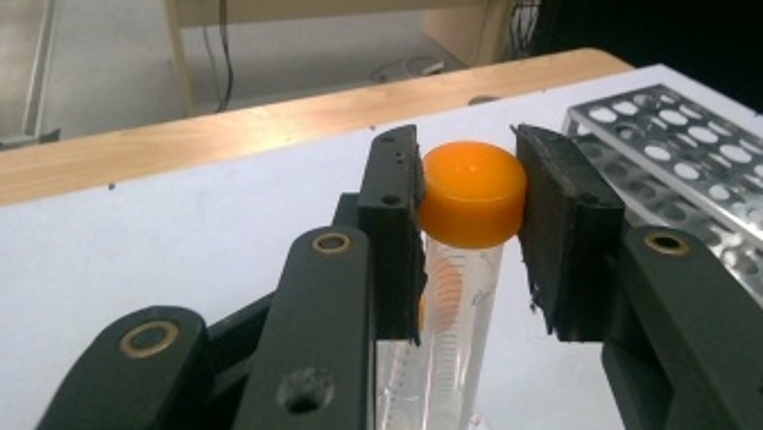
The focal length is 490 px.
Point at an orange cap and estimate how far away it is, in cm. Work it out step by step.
Pixel: (472, 209)
Opposite edges: (426, 195), (524, 195)
Size in pixels = 524 - 426 = 98 px
Actual size ≈ 2.0 cm
Distance from the camera = focal length · actual size / size in pixels = 490 · 2.0 / 98 = 10.0 cm
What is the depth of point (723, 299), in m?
0.061
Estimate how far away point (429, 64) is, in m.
2.052
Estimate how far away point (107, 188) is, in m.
0.331
